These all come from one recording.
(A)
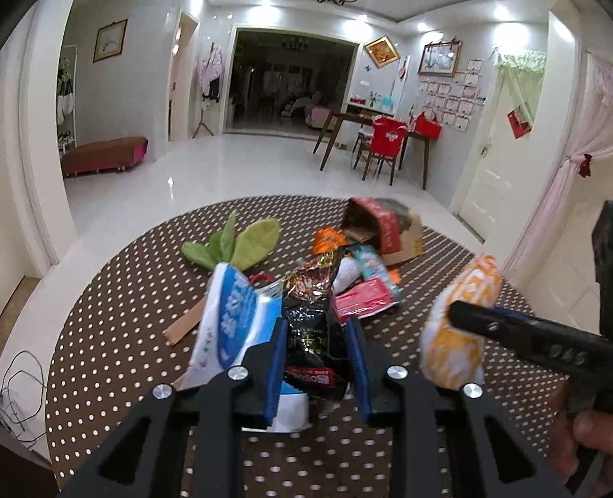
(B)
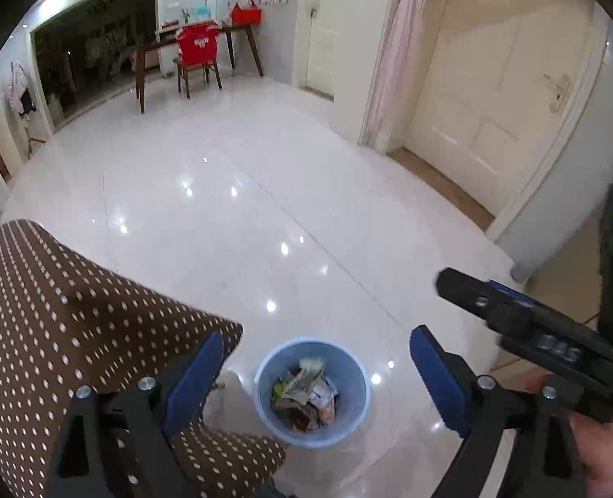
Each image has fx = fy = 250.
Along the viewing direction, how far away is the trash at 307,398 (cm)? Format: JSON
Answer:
{"estimate_cm": 58.6}
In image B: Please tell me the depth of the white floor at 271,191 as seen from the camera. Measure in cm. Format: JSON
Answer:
{"estimate_cm": 119.8}
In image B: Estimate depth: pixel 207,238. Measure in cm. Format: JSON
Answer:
{"estimate_cm": 101.0}
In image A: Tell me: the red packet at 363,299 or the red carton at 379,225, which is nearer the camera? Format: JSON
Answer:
{"estimate": "red packet"}
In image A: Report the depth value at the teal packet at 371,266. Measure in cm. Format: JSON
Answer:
{"estimate_cm": 26.3}
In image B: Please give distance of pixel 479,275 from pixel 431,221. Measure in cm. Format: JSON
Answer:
{"estimate_cm": 36.6}
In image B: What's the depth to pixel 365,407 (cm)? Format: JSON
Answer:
{"estimate_cm": 46.8}
